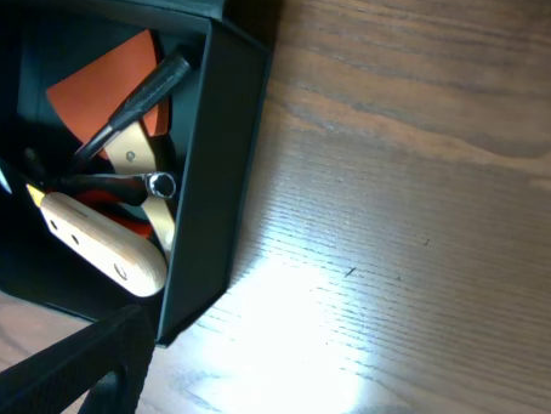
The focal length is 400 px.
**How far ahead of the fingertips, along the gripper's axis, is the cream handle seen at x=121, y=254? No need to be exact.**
11 cm along the approach axis.

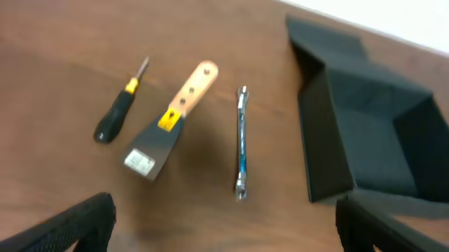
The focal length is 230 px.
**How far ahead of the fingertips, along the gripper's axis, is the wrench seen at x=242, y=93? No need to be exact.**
27 cm along the approach axis.

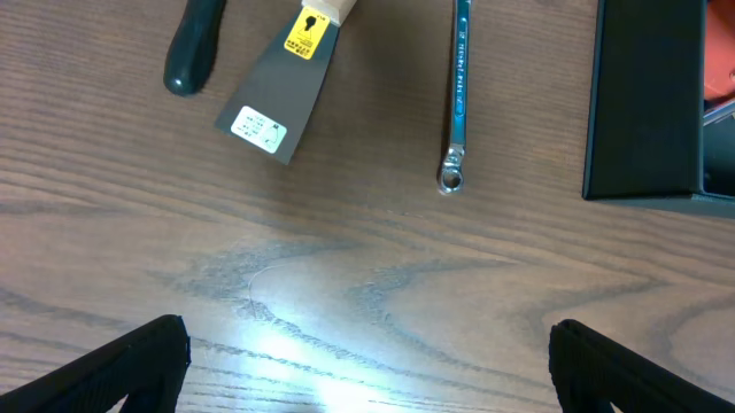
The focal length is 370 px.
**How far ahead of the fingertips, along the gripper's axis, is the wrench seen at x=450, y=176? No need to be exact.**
16 cm along the approach axis.

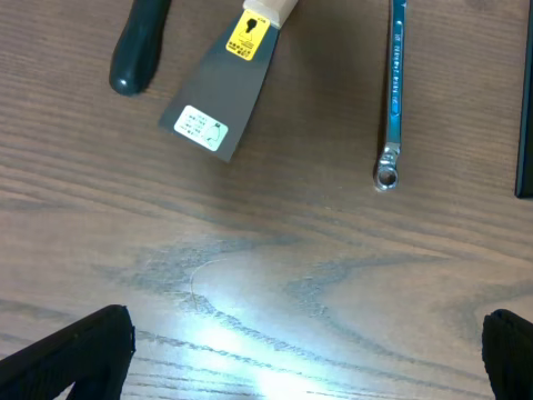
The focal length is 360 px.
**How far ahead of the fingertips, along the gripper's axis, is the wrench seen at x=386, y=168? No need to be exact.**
15 cm along the approach axis.

